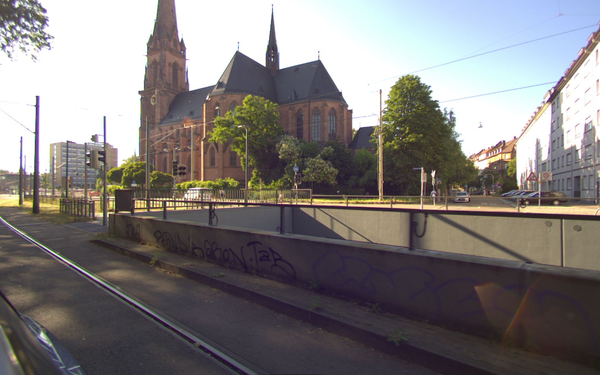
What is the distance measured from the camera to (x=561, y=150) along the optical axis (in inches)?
1724

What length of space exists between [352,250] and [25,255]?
11.0 metres

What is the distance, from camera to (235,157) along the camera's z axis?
5238 cm

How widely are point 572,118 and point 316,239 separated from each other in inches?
1673

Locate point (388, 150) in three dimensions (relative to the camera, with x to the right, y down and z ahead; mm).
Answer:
(12248, -4576, 40958)

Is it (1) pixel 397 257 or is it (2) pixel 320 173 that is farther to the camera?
(2) pixel 320 173

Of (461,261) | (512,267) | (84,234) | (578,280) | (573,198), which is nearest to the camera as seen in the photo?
(578,280)

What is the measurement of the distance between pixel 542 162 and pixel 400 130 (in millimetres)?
37238

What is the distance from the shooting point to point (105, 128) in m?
13.2

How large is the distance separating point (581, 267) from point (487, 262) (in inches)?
83.7

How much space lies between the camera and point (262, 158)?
55942 mm

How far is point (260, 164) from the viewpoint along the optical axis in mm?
52934

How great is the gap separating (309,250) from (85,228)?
1073cm

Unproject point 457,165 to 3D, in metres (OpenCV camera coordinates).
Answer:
(26.56, -3.42, 51.21)

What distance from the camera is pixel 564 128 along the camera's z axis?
42.0 m

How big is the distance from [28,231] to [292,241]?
42.7ft

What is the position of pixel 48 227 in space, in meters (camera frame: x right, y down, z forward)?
(-13.18, 2.10, 16.64)

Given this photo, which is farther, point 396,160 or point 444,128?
point 444,128

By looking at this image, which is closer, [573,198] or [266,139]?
[573,198]

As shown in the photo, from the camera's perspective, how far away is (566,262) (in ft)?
27.0

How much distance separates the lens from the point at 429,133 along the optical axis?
38639mm

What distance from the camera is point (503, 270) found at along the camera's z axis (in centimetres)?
926

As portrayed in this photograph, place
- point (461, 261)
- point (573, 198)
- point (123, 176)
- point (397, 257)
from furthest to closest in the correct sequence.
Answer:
point (123, 176)
point (573, 198)
point (397, 257)
point (461, 261)
